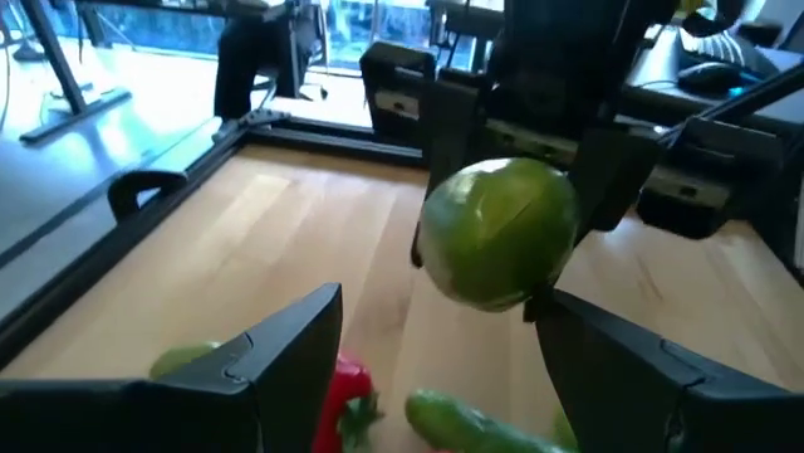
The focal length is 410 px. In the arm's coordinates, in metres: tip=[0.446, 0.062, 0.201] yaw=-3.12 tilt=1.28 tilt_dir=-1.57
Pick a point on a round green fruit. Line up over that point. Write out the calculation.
Round green fruit: pixel (498, 232)
Spot straight below the gripper: (443, 301)
Error right in the image ≈ 0.010 m
Error up in the image ≈ -0.001 m
Image right, in the arm's axes = (cos(yaw), sin(yaw)) = (cos(-3.12), sin(-3.12)) = (-1.000, -0.022)
Image up, in the arm's axes = (-sin(yaw), cos(yaw)) = (0.022, -1.000)
Move = error right * image right + error up * image up = 0.010 * (-1.000, -0.022) + (-0.001) * (0.022, -1.000) = (-0.010, 0.001) m
Target = tip + move = (0.446, 0.062) + (-0.010, 0.001) = (0.436, 0.063) m
Length of the move = sqrt((-0.010)^2 + 0.001^2) = 0.010 m
Lined up to begin with (within 0.02 m)? 0.010 < 0.02, so yes
